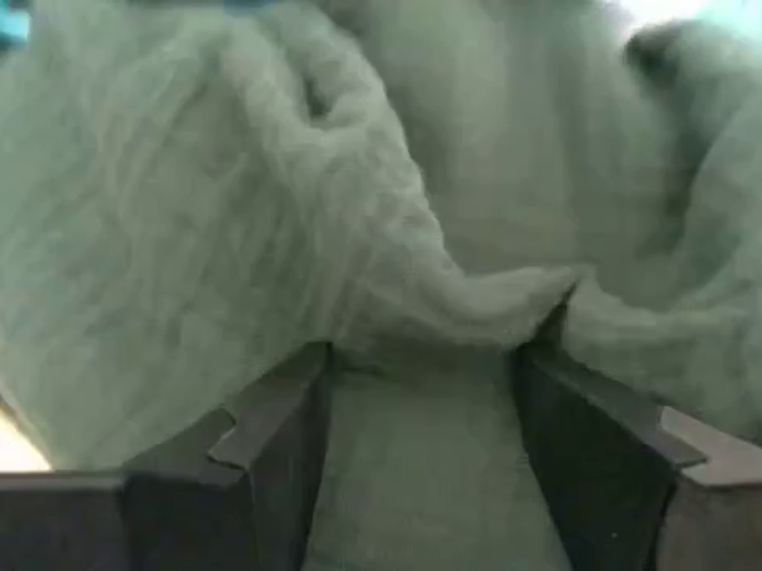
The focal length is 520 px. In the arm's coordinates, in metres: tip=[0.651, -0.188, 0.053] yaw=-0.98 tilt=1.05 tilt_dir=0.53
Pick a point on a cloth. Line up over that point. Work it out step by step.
Cloth: pixel (424, 340)
Where the gripper would land: (424, 374)
Error right in the picture ≈ -0.003 m
Error up in the picture ≈ -0.002 m
Picture right, in the arm's axes = (cos(yaw), sin(yaw)) = (cos(-0.98), sin(-0.98)) = (0.557, -0.830)
Picture up, in the arm's axes = (-sin(yaw), cos(yaw)) = (0.830, 0.557)
Move = error right * picture right + error up * picture up = -0.003 * (0.557, -0.830) + (-0.002) * (0.830, 0.557) = (-0.003, 0.001) m
Goal = tip + move = (0.651, -0.188) + (-0.003, 0.001) = (0.648, -0.187) m
Distance to move = sqrt((-0.003)^2 + 0.001^2) = 0.003 m
Lined up already (within 0.02 m)? 0.003 < 0.02, so yes
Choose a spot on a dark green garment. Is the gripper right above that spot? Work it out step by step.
Dark green garment: pixel (392, 191)
Where the gripper would land: (424, 374)
Error right in the picture ≈ -0.011 m
Error up in the picture ≈ 0.014 m
Picture right, in the arm's axes = (cos(yaw), sin(yaw)) = (cos(-0.98), sin(-0.98)) = (0.557, -0.830)
Picture up, in the arm's axes = (-sin(yaw), cos(yaw)) = (0.830, 0.557)
Move = error right * picture right + error up * picture up = -0.011 * (0.557, -0.830) + 0.014 * (0.830, 0.557) = (0.005, 0.017) m
Goal = tip + move = (0.651, -0.188) + (0.005, 0.017) = (0.656, -0.171) m
Distance to move = sqrt(0.005^2 + 0.017^2) = 0.018 m
Lined up (within 0.02 m)? 0.018 < 0.02, so yes
